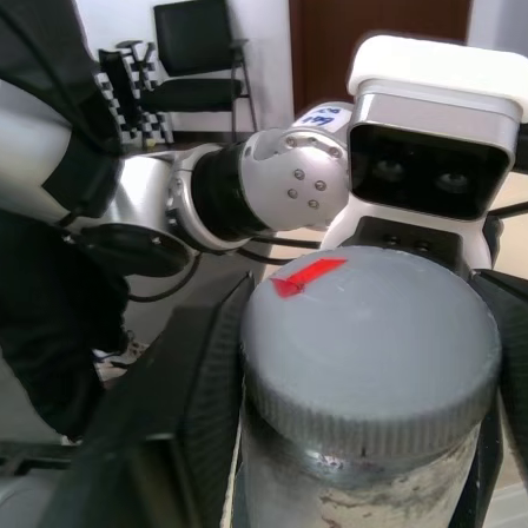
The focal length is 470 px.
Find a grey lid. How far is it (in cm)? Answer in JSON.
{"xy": [375, 362], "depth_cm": 7.5}
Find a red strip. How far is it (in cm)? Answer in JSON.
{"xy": [289, 286], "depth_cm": 9.0}
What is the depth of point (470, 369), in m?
0.075
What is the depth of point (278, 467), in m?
0.079
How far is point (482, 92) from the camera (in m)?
0.121
